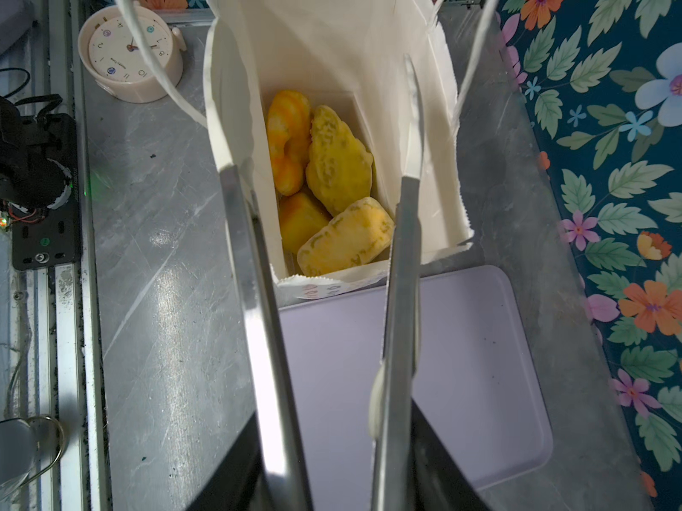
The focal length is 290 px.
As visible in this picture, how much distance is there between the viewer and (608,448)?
0.448 m

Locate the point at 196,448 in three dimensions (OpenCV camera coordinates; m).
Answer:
(-0.180, 0.226, 0.361)

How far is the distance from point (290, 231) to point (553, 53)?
0.531m

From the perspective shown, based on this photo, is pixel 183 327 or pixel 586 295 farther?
pixel 586 295

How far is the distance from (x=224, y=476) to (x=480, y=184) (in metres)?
0.521

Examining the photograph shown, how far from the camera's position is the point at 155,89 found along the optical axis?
0.403 metres

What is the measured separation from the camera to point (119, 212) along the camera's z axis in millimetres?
390

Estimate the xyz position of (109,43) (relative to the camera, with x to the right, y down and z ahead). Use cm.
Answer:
(-33.2, -28.5, 39.5)

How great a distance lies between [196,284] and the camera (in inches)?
15.42

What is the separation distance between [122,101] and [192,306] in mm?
308

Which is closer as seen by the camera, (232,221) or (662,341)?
(232,221)

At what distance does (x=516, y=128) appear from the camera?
1.693ft

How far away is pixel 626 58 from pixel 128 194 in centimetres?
71.0

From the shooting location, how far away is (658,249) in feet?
1.311

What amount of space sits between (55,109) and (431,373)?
2.103ft

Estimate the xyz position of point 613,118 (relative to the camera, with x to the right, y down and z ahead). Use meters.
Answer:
(0.396, -0.188, 0.420)

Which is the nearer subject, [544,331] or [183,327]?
[183,327]

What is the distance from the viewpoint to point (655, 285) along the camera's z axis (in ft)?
1.348

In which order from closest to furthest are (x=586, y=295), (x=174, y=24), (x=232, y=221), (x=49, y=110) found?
1. (x=232, y=221)
2. (x=49, y=110)
3. (x=174, y=24)
4. (x=586, y=295)

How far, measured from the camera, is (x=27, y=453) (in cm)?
29.2

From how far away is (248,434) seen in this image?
0.230 ft

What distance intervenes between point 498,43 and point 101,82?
26.64 inches

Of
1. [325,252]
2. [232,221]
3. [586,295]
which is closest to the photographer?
[232,221]
